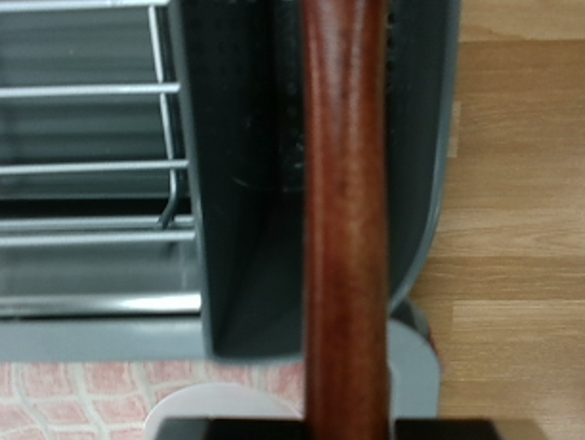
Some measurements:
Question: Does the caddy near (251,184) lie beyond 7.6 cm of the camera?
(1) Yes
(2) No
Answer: (1)

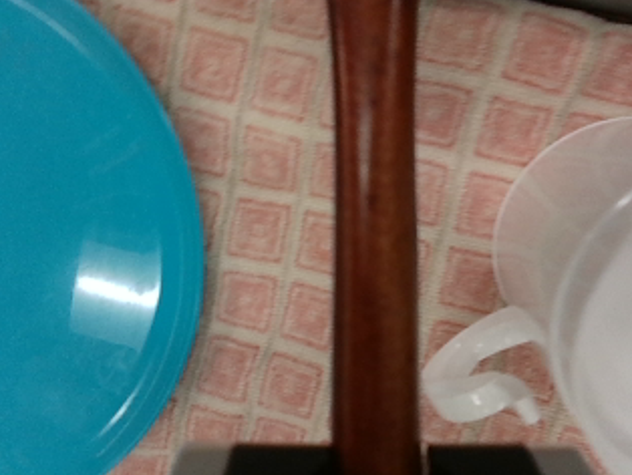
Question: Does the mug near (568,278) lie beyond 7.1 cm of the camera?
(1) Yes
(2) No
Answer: (1)

